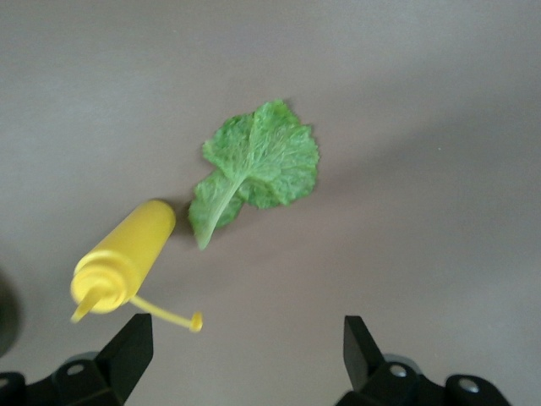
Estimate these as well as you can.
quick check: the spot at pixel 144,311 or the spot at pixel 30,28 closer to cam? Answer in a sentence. From the camera's viewpoint, the closer of the spot at pixel 144,311 and the spot at pixel 30,28 is the spot at pixel 30,28.
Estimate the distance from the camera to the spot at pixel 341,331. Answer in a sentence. Relative to the camera, the spot at pixel 341,331 sits at a depth of 44.6 cm.
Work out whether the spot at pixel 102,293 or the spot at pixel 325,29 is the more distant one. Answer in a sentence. Comparing how far the spot at pixel 102,293 and the spot at pixel 325,29 are from the camera, the farther is the spot at pixel 325,29.
